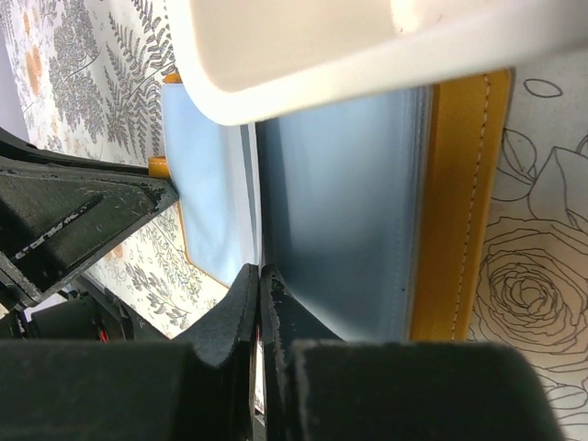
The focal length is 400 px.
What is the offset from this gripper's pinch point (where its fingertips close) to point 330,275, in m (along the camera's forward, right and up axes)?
(-0.022, 0.024, 0.003)

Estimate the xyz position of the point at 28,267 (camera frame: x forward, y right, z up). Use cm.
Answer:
(17.6, -12.5, -2.2)

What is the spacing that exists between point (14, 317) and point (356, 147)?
1.296 ft

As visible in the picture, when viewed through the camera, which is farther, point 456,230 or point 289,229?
point 289,229

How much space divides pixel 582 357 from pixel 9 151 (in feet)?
0.790

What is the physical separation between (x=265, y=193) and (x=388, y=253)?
5.1 cm

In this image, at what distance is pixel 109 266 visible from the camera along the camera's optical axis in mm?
368

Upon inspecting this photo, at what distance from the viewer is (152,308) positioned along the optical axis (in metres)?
0.305

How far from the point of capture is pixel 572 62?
3.27 inches

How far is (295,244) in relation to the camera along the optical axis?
0.444 feet

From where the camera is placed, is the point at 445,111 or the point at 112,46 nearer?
the point at 445,111

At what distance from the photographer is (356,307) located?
123 millimetres

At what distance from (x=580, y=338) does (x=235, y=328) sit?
78 mm

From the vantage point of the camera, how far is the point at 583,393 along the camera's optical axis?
9.6 centimetres

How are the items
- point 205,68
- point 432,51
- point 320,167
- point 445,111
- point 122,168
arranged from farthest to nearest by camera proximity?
point 122,168, point 320,167, point 445,111, point 205,68, point 432,51

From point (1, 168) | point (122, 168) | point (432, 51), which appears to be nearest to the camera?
point (432, 51)

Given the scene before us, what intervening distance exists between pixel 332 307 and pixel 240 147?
0.063 metres

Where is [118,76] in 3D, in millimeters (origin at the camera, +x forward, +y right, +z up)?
(246, -113, 92)

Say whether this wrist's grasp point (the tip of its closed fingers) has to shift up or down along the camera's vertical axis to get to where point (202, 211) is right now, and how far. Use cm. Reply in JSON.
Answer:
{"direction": "up", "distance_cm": 2.4}

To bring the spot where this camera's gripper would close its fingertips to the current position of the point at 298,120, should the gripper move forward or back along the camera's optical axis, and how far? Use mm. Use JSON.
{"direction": "back", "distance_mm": 29}

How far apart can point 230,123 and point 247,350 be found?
1.65 inches

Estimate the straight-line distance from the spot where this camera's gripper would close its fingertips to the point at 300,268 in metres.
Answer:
0.020

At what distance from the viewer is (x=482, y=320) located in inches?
4.32

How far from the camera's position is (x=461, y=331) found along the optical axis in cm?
11.2

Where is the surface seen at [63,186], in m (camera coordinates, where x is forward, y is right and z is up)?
(0.179, -0.109, 0.016)

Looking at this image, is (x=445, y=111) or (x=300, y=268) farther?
(x=300, y=268)

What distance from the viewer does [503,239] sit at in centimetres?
10.1
